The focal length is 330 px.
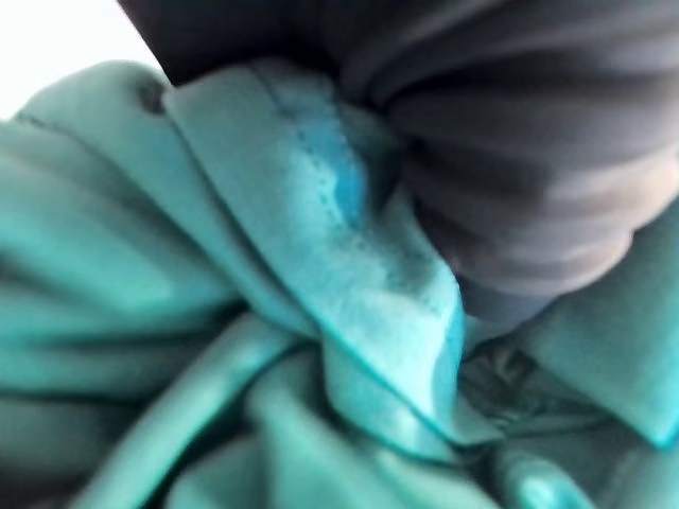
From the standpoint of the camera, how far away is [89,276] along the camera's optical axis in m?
0.059

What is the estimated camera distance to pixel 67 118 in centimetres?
6.4

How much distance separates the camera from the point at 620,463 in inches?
2.71

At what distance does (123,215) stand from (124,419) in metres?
0.040

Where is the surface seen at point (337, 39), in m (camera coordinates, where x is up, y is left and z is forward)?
(0.036, 0.002, 0.051)

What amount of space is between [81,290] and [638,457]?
4.51 inches

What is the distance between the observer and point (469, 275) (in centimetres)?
6.1

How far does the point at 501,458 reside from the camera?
6.6 centimetres

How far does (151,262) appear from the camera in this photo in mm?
60

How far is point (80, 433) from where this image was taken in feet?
0.205

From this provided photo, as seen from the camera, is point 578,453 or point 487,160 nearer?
point 487,160

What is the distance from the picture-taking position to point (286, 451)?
54 millimetres

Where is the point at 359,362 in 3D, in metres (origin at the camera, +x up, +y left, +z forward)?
(-0.015, -0.002, 0.055)

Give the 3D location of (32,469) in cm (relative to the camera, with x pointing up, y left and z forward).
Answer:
(-3.5, 5.6, 5.8)

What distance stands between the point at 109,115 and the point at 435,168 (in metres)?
0.061

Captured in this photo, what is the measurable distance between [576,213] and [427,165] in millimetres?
24

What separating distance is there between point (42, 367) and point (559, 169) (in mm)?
93

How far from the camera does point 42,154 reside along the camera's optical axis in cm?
6.2

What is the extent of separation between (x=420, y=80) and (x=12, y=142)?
7.6 centimetres
